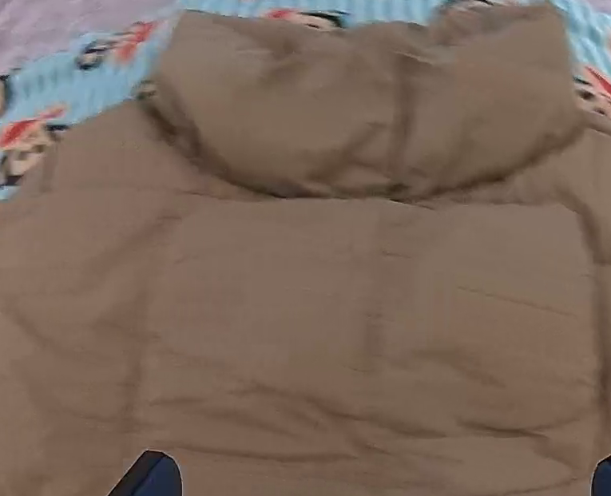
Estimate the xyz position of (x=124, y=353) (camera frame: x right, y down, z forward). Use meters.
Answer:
(-0.076, 0.041, 0.193)

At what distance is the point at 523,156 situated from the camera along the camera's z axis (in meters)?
0.225

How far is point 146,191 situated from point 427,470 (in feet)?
0.593

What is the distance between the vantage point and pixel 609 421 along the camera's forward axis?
0.167 m

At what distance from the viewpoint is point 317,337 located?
0.191m

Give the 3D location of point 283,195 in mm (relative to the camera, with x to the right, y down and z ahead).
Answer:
(-11, -26, 242)

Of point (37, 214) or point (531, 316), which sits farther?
point (37, 214)

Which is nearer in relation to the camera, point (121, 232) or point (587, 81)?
point (121, 232)

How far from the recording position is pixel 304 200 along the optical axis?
226mm

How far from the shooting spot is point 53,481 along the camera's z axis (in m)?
0.171

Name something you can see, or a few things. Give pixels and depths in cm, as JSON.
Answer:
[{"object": "tan puffer jacket", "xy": [363, 328], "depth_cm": 19.2}]

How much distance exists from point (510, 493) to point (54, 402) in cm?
19.1

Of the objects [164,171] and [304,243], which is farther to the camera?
[164,171]

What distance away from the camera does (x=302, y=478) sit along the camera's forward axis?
0.573 ft

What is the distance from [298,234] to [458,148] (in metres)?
0.088

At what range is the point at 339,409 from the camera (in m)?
0.181

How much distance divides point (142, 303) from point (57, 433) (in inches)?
2.65

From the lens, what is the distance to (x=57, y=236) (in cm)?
22.5
